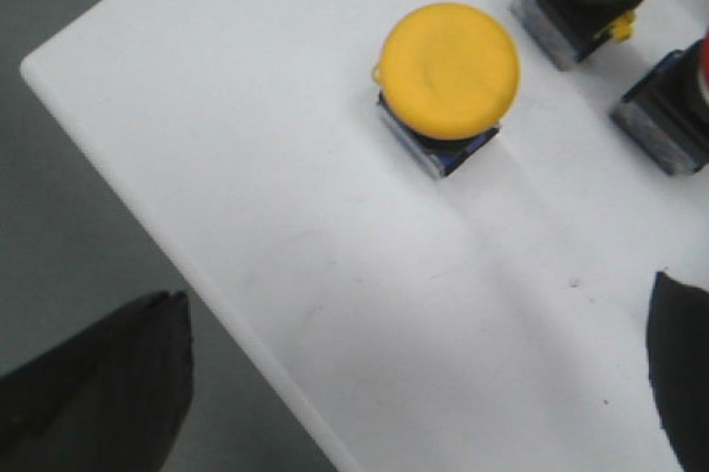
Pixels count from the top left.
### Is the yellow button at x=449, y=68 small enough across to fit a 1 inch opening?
no

